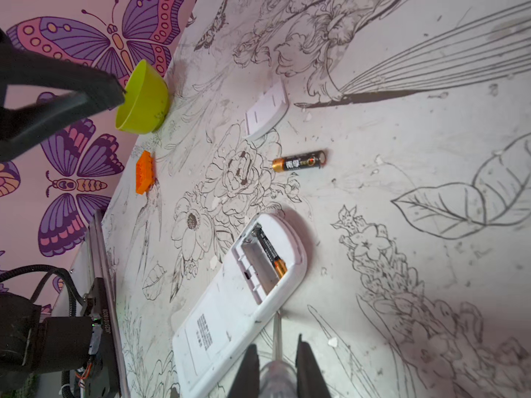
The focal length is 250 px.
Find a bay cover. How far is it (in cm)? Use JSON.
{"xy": [266, 109], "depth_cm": 22.9}
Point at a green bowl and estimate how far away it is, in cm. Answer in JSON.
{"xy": [145, 102], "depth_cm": 37.1}
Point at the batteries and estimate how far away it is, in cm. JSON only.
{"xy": [272, 255], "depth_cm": 16.8}
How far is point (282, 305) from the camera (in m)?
0.168
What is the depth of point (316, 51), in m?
0.208
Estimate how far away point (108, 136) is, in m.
0.526
